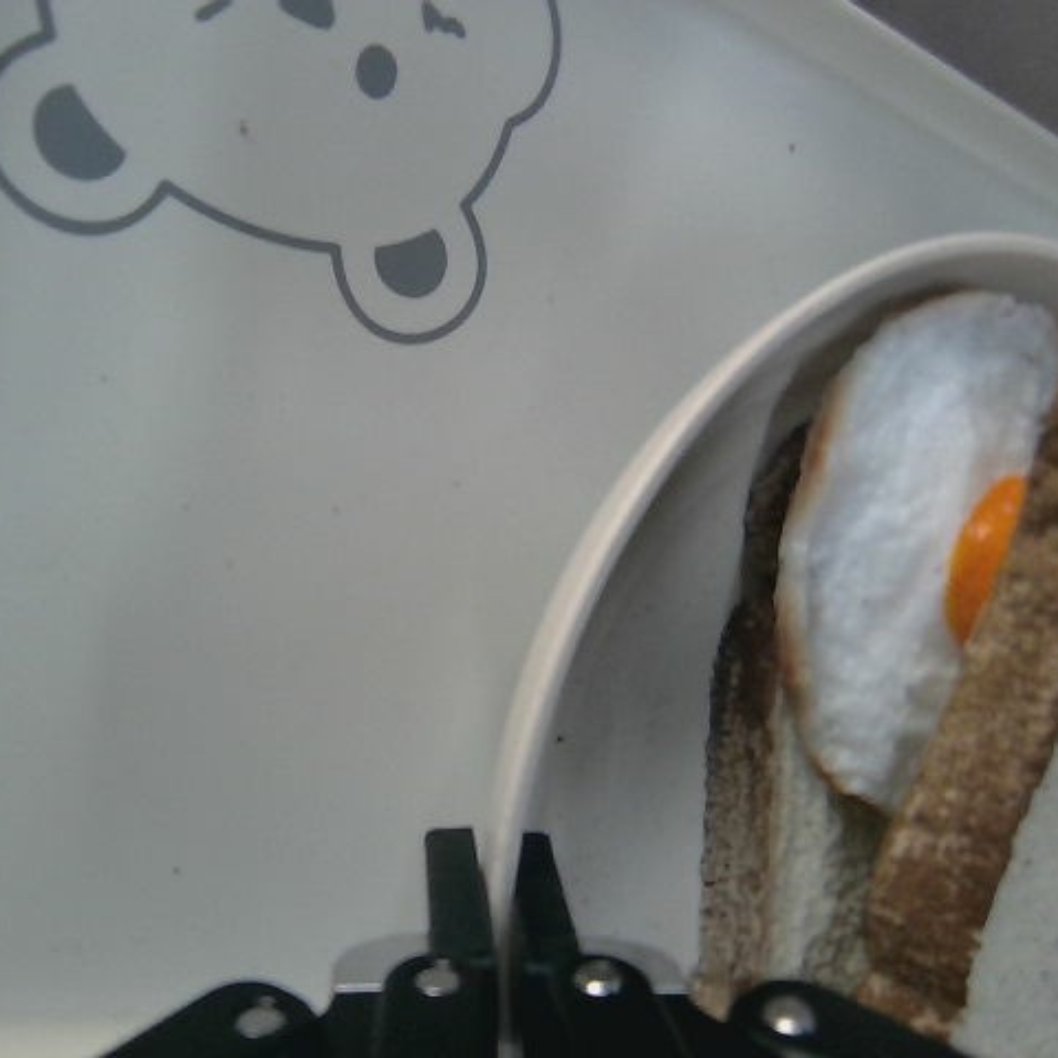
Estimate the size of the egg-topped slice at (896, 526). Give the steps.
Actual size ≈ 8.3 cm
Edge pixels: (822, 772), (968, 293)
Apparent size = sqrt((968 - 822)^2 + (772 - 293)^2) = 501 px
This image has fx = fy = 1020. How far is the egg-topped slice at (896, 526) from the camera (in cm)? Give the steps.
Depth = focal length * actual size / apparent size = 1020 * 8.3 / 501 = 16.9 cm
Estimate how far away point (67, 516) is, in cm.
18.1
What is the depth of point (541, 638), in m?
0.165
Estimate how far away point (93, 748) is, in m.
0.186
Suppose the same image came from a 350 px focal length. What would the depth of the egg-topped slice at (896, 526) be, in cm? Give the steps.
Depth = focal length * actual size / apparent size = 350 * 8.3 / 501 = 5.8 cm
